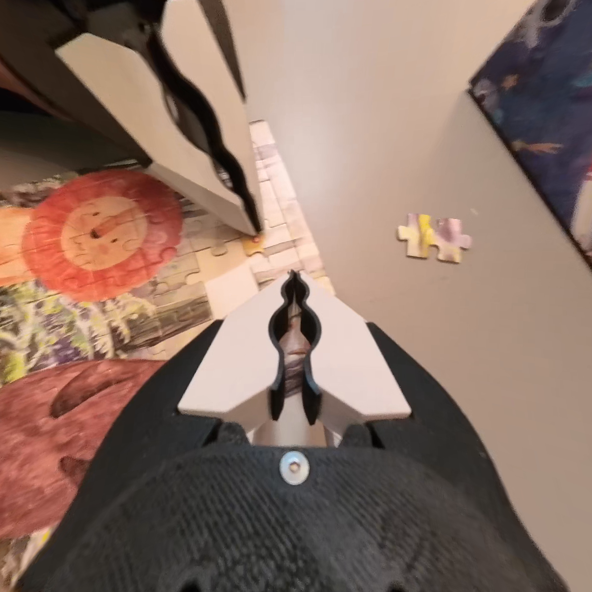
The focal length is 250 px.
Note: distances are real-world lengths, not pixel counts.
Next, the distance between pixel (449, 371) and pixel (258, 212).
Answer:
approx. 148 mm
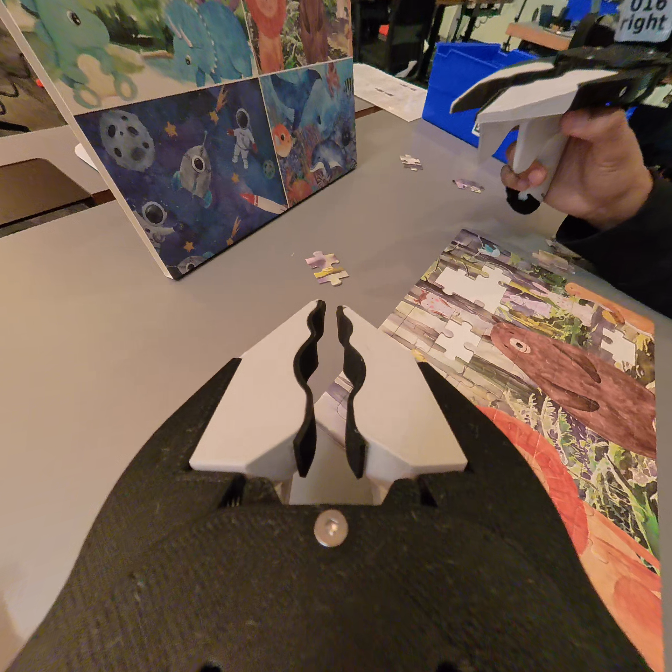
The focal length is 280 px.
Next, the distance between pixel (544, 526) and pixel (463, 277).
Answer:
approx. 275 mm
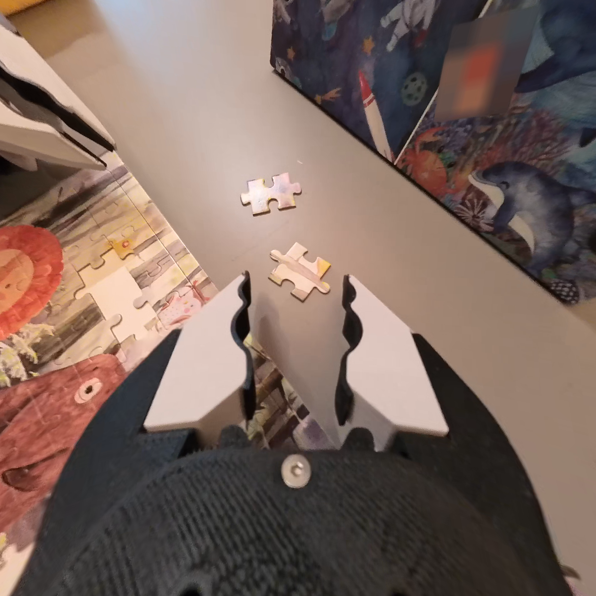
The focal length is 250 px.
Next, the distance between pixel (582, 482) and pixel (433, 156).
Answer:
approx. 212 mm
